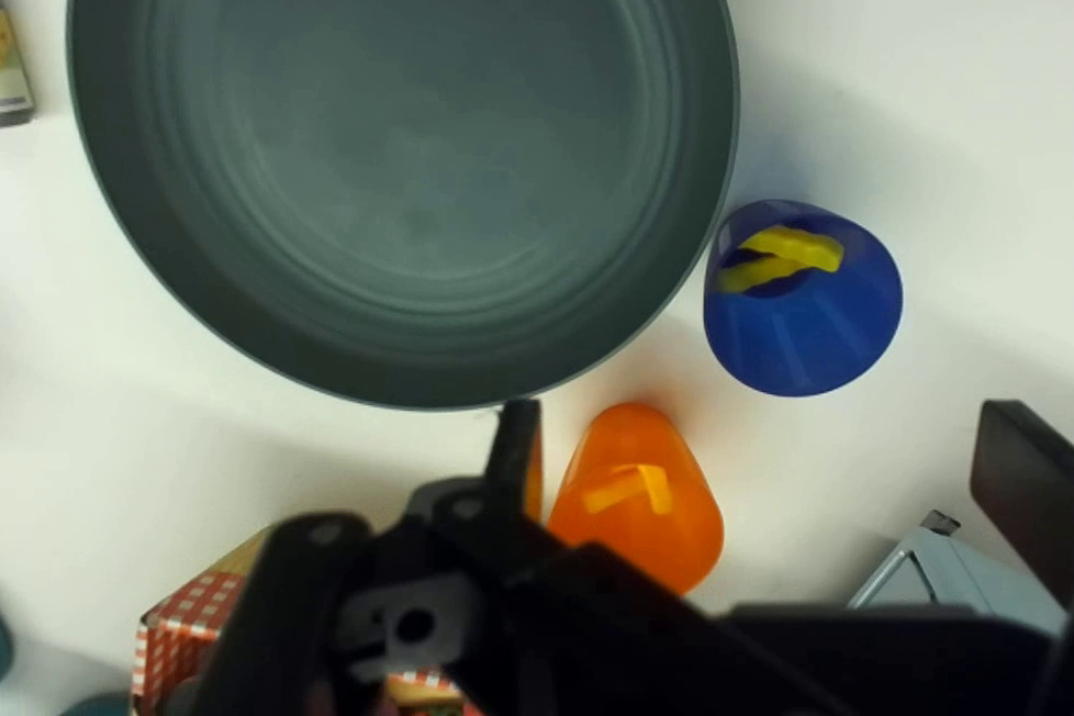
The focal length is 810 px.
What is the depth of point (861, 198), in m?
0.373
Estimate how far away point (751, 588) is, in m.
0.460
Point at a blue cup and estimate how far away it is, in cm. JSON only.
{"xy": [798, 319], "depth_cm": 37.3}
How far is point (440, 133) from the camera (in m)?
0.350
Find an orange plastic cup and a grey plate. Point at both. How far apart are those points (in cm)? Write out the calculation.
Orange plastic cup: pixel (637, 505), depth ≈ 40.3 cm
Grey plate: pixel (407, 110), depth ≈ 34.7 cm
Offset across the image ≈ 20.9 cm
Depth offset = 40.3 - 34.7 = 5.6 cm
Total distance = √(offset across the image² + depth offset²) = √(20.9² + 5.6²) = 21.6 cm
